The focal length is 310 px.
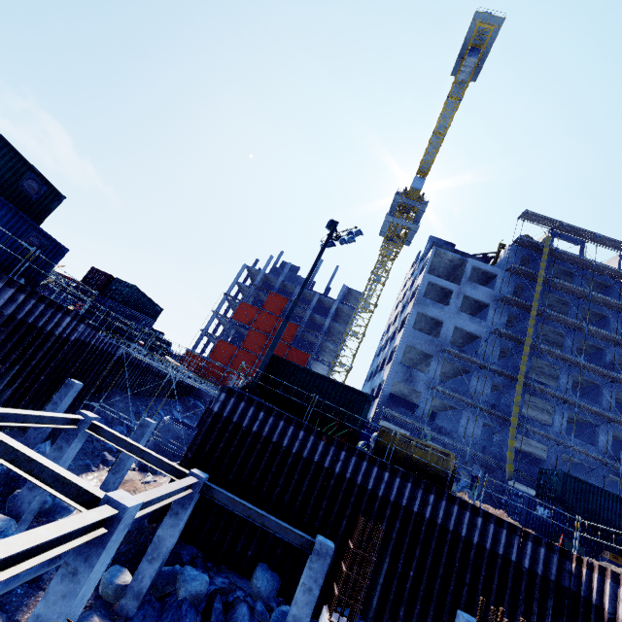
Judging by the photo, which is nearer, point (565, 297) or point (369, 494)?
point (369, 494)

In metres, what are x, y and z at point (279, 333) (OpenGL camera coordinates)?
(-1.66, -1.20, -16.36)

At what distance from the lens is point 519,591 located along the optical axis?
38.9 ft

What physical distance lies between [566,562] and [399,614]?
22.6 feet

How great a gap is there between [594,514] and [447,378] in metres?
16.7

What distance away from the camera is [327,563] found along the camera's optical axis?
1013 centimetres

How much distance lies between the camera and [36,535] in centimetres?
459

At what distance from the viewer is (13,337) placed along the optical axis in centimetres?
1265

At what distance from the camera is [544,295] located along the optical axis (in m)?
35.5

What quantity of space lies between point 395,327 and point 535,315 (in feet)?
49.3

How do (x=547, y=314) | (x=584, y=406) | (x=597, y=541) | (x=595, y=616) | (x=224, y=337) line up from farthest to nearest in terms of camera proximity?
(x=224, y=337) > (x=547, y=314) > (x=584, y=406) > (x=597, y=541) > (x=595, y=616)

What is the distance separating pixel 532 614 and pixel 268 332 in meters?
47.0

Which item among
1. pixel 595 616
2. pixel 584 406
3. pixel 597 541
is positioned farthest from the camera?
pixel 584 406

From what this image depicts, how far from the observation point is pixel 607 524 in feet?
71.2

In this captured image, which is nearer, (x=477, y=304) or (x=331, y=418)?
(x=331, y=418)

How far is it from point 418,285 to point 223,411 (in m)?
28.6

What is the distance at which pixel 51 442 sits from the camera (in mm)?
20281

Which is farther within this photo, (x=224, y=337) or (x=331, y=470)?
(x=224, y=337)

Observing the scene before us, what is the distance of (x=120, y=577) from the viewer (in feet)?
33.9

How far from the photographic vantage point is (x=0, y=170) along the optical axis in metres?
14.2

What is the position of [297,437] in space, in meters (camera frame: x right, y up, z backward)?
(-0.58, -5.63, -13.81)

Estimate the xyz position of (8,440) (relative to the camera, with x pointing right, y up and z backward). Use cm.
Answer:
(-689, -295, -708)

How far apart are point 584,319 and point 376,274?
25.4 m
